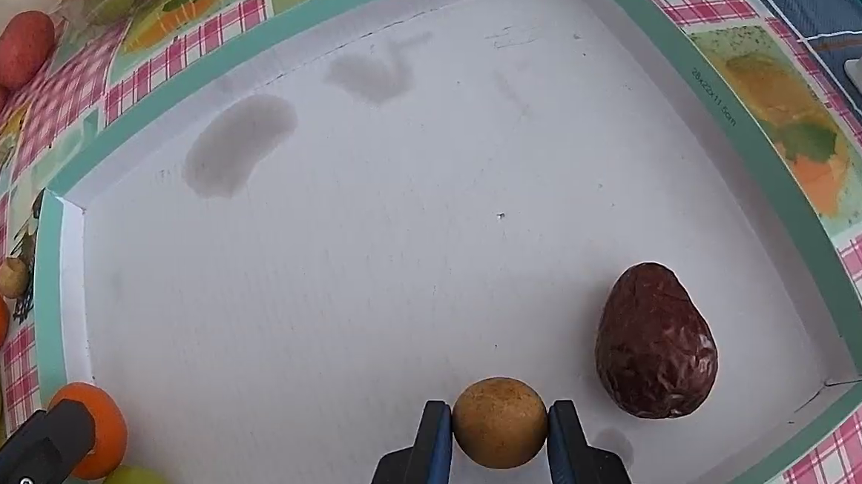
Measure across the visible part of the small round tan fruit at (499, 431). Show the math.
Physical span ≈ 2.5 cm
Edge pixels: (499, 377), (499, 468)
Span in pixels = 468 - 377 = 91 px
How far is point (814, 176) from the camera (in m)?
0.16
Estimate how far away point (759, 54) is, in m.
0.17
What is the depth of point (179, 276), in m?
0.15
